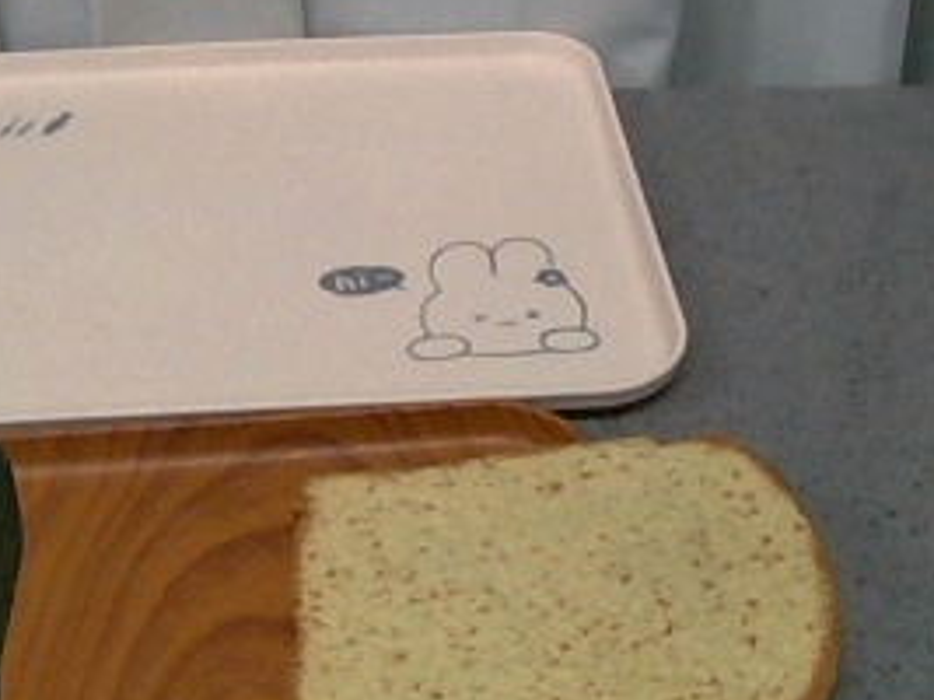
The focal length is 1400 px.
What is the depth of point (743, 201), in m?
0.584
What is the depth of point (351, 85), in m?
0.664
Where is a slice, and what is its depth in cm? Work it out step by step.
Location: (547, 642)
Edge pixels: (295, 676), (836, 607)
Apparent size = √((836 - 295)² + (676 - 607)²) = 545 px
Physical size ≈ 13.9 cm
Distance = focal length × physical size / apparent size = 1400 × 13.9 / 545 = 35.7 cm
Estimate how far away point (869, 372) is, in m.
0.488
